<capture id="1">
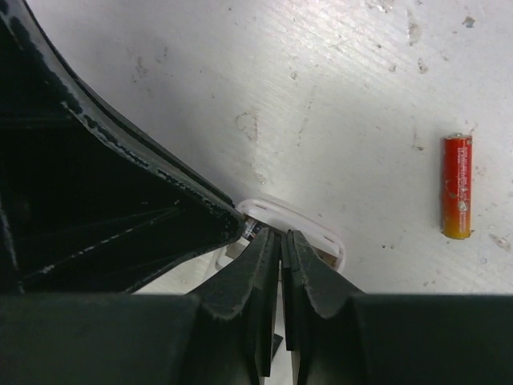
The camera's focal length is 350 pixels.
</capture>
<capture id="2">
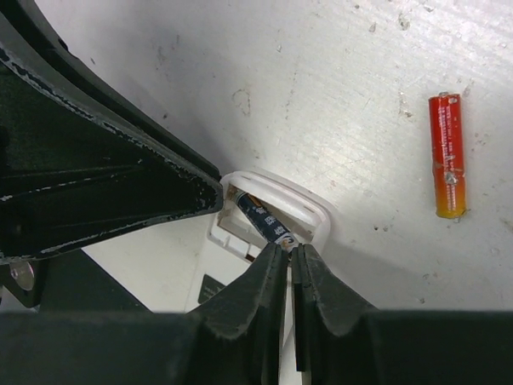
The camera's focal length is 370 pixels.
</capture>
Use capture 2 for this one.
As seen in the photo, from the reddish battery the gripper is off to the left.
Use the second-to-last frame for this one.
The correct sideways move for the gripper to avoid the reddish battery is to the left.
